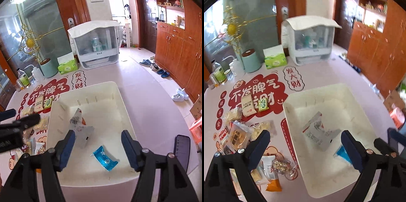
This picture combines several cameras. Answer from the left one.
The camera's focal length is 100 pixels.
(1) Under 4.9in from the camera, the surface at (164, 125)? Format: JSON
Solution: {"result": false}
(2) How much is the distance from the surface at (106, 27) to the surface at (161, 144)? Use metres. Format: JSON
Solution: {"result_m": 0.594}
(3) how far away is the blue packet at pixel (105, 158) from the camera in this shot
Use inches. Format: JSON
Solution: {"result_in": 9.0}
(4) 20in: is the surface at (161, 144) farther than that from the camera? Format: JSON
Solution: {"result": false}
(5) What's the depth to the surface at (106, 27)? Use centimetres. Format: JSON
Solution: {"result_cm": 40.7}
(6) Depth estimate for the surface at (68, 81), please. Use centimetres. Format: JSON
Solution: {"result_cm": 53.7}
